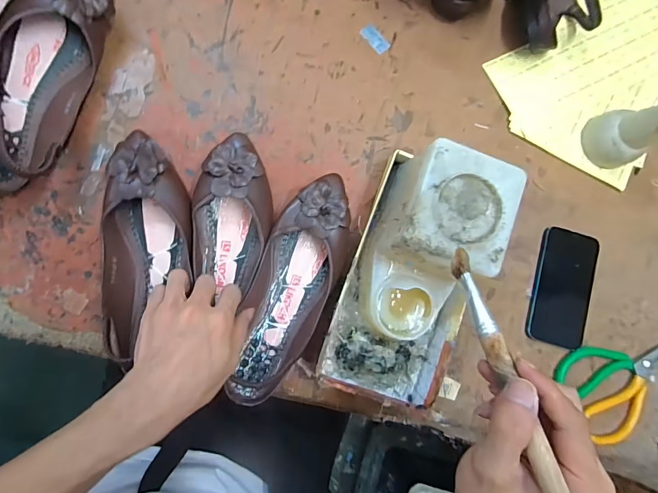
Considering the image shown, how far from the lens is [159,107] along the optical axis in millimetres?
455

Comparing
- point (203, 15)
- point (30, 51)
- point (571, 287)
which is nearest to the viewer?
point (30, 51)

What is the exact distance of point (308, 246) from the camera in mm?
466

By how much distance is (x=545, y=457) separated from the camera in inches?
9.87

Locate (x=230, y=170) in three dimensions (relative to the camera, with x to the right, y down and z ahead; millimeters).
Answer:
(-108, -83, 415)

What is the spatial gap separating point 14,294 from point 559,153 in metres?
0.684

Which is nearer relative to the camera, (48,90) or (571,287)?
(48,90)

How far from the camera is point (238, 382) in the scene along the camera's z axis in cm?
42.2

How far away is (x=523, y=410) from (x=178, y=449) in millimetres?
385

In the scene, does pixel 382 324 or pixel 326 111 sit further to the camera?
pixel 326 111

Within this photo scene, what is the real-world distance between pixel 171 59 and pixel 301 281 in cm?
31.4

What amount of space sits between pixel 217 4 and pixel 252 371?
1.484ft

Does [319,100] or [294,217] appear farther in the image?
[319,100]

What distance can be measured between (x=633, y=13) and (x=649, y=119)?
7.93 inches

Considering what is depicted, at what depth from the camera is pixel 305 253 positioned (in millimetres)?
466

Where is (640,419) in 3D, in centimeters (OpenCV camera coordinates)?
(38.1, 21.3, 52.6)

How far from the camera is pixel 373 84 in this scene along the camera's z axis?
1.676 feet

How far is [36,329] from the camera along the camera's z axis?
410mm

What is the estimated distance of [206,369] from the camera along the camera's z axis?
1.093 feet

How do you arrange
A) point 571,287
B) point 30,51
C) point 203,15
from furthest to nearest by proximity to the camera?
point 571,287, point 203,15, point 30,51

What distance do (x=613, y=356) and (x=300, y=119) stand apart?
49.0 cm

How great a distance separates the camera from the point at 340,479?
1172 mm

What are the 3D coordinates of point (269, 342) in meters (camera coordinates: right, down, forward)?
(-0.071, 0.110, 0.447)
